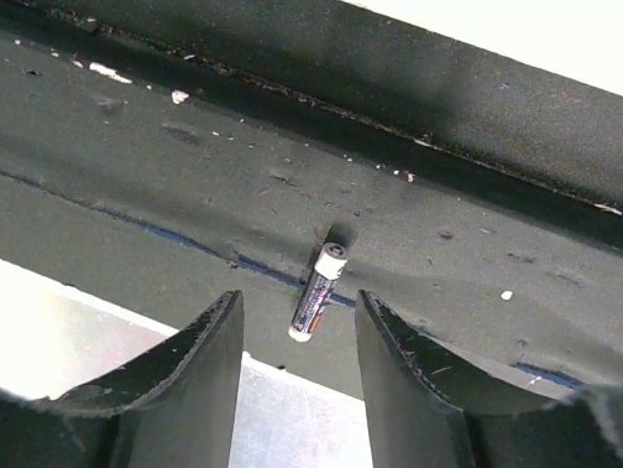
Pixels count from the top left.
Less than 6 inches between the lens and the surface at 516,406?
Yes.

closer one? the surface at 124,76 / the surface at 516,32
The surface at 516,32.

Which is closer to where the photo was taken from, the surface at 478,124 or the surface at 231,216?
The surface at 478,124.

